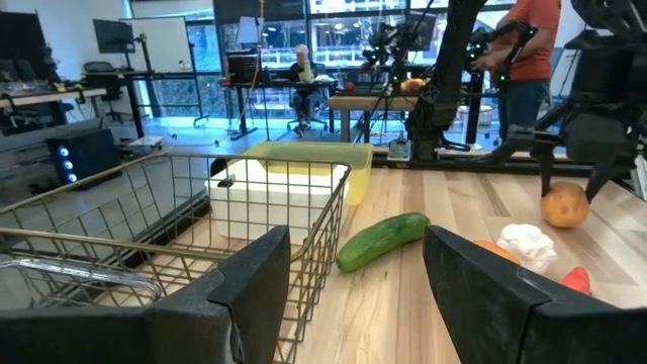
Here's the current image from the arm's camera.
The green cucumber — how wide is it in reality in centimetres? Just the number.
4.0
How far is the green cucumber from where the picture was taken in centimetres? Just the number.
42.1
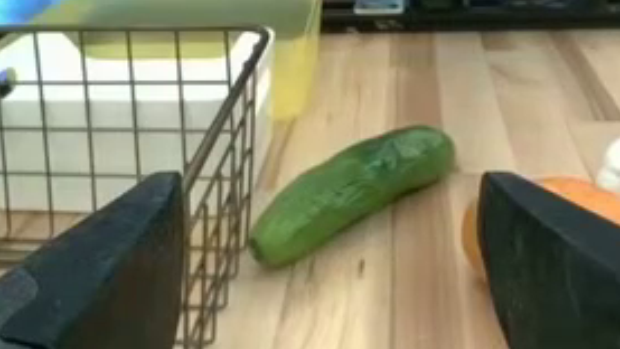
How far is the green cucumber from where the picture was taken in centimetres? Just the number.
43.0
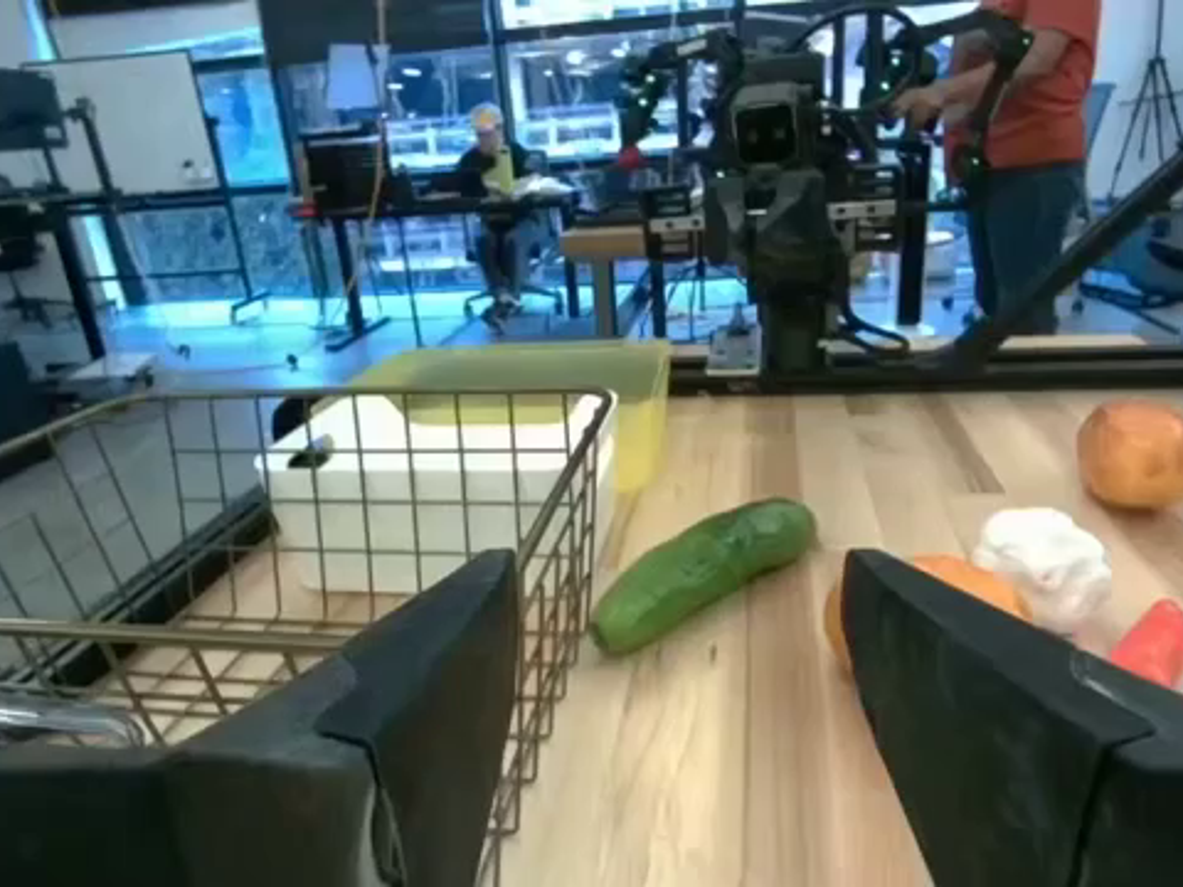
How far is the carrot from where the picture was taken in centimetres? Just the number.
33.0
